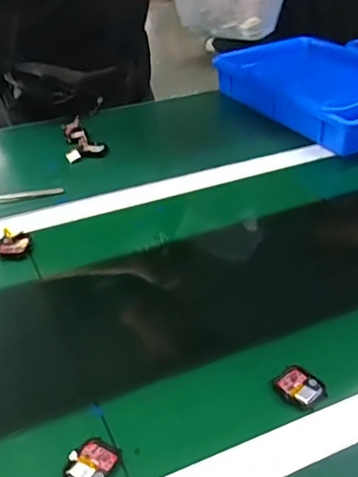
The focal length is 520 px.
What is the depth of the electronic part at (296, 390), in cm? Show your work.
Edge pixels: (282, 371), (316, 405)
True span ≈ 4.6 cm
Span in the image = √((316 − 282)² + (405 − 371)²) = 48 px
Depth = focal length × true span ÷ span in the image = 520 × 4.6 ÷ 48 = 49.8 cm
